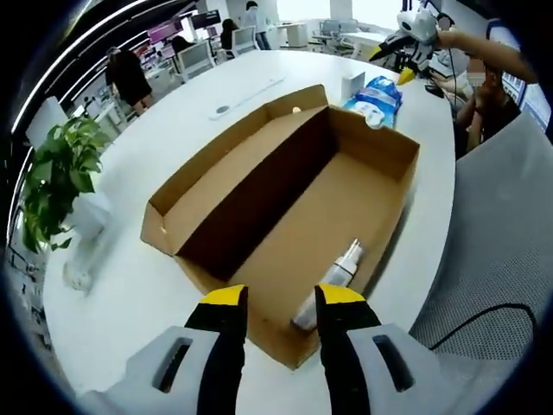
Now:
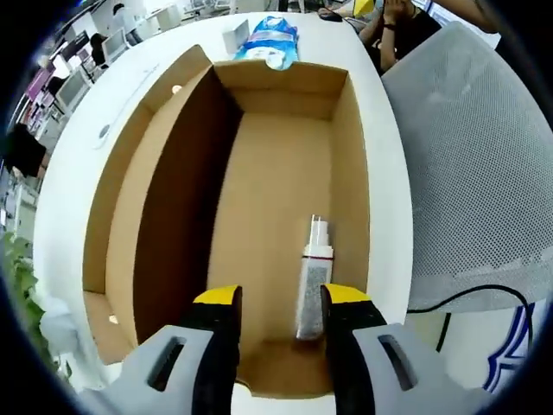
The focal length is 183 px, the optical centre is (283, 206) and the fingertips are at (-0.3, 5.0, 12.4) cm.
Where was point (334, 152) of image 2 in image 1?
[391, 207]
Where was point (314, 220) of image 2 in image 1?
[355, 243]
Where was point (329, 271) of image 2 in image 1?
[346, 282]
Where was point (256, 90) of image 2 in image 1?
[352, 137]
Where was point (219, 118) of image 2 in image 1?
[319, 147]
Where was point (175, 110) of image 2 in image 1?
[291, 127]
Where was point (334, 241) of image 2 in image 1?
[360, 264]
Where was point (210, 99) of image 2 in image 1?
[318, 131]
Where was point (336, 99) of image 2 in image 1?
[406, 166]
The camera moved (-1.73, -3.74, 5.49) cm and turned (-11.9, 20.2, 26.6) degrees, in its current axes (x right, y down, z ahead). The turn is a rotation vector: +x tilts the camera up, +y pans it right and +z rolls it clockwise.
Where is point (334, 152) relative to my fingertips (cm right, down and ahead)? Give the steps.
Same point in image 1: (391, 207)
Lens distortion: too large to triangulate
Estimated depth ≈ 20.2 cm
Right of the camera ≈ 6.0 cm
Down from the camera ≈ -6.2 cm
Offset = (right, down, depth) - fingertips = (6.0, -6.2, 20.2) - (-0.3, 5.0, 12.4) = (6.3, -11.2, 7.8) cm
Is that point where the fingertips would close? no
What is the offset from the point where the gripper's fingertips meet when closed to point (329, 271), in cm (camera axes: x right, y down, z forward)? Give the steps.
Same point in image 1: (346, 282)
Lens distortion: small
Corrected for the turn = (346, 282) rotated by (11.9, -20.2, -26.6) degrees = (295, 220)
Parallax in y = 220 - 271 = -51 px
Pixels from centre = 220 - 206 = 14 px
Depth = (focal length × move down - pixels from centre × move ahead) / parallax = (183 × (-3.74) - 14 × 5.49) / (-51) = (-684.42 - 76.86) / (-51) = -761.28 / (-51) = 14.9 cm
Right of the camera ≈ 4.1 cm
Down from the camera ≈ 5.7 cm
Offset = (right, down, depth) - fingertips = (4.1, 5.7, 14.9) - (-0.3, 5.0, 12.4) = (4.4, 0.7, 2.5) cm
Is that point where the fingertips would close? no
